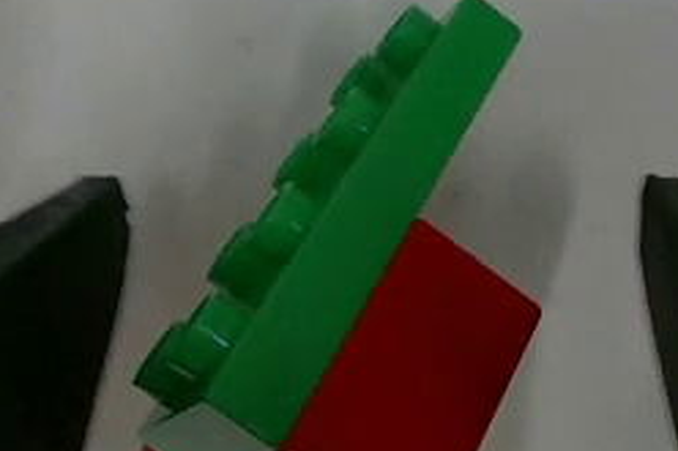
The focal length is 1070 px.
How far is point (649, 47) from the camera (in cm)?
16.8
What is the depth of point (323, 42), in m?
0.165
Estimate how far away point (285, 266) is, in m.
0.119
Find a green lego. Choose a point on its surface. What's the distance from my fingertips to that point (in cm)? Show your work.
Where the fingertips would meet: pixel (375, 200), depth ≈ 14.9 cm
Green lego: pixel (236, 370), depth ≈ 11.4 cm
Ahead = object depth − fingertip depth = 11.4 − 14.9 = -3.5 cm
Right of the fingertips ≈ -1.3 cm
Down from the fingertips ≈ 1.4 cm
Distance = √(ahead² + right² + down²) = √((-3.5)² + (-1.3)² + 1.4²) = 4.0 cm
